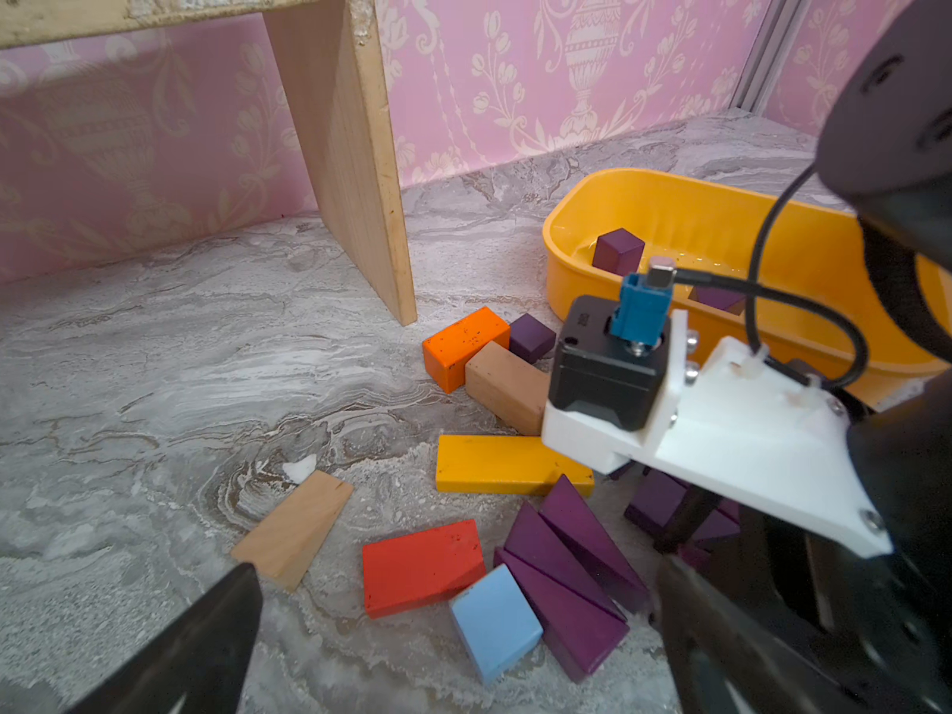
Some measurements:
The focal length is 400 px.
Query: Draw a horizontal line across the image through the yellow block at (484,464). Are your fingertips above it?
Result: No.
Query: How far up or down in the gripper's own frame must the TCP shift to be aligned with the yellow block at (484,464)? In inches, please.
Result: Down by 2.9 in.
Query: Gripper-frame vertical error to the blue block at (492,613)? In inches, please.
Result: Down by 3.4 in.
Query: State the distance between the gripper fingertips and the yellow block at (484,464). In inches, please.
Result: Approximately 5.6 in.
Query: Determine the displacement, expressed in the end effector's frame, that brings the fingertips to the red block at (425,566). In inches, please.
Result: Left by 0.7 in, down by 3.6 in, forward by 2.8 in.
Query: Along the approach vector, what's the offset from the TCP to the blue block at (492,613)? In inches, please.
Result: Approximately 1.7 in.
